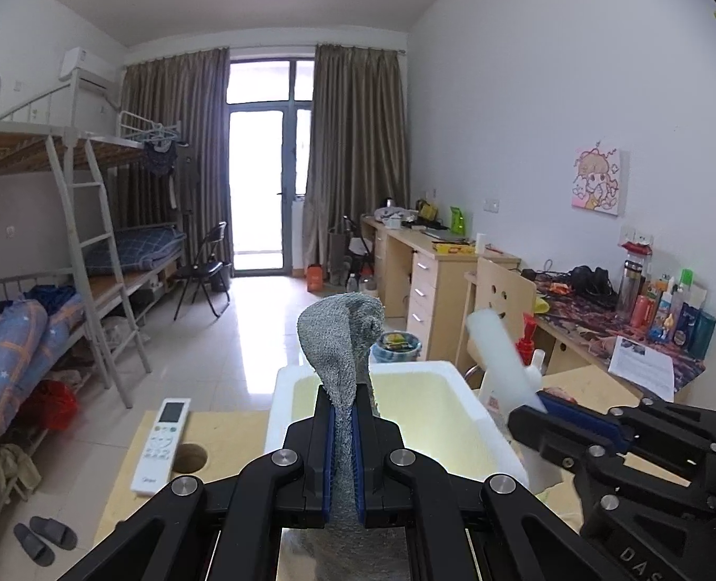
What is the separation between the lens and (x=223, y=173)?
307.8cm

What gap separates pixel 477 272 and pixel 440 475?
1.190 metres

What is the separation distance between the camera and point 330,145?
315.6cm

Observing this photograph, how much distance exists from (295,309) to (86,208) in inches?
93.64

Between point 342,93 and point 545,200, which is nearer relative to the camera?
point 545,200

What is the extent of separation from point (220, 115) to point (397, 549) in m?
3.692

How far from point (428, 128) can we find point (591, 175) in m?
2.004

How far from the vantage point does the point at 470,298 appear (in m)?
1.292

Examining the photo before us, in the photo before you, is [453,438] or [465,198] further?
[465,198]

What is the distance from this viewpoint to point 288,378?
10.71 inches

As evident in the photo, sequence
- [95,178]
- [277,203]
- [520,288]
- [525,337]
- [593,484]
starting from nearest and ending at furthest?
1. [593,484]
2. [525,337]
3. [520,288]
4. [95,178]
5. [277,203]

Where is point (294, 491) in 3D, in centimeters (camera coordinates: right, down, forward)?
(-1.5, 4.9, 6.6)

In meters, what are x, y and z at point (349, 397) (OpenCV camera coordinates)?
(-0.003, 0.035, 0.101)

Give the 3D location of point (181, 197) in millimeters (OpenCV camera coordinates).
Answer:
(-1728, -947, 2775)

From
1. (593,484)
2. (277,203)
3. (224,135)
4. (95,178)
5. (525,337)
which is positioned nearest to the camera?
(593,484)

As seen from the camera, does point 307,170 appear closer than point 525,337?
No

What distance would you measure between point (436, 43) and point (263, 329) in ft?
9.839

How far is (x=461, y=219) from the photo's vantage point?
230.0 centimetres

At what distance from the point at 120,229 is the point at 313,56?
9.212ft

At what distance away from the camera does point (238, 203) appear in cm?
333.5

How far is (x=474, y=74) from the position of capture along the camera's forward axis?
188.9 centimetres

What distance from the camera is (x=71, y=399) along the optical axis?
1016mm

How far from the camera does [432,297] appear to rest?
67.50 inches
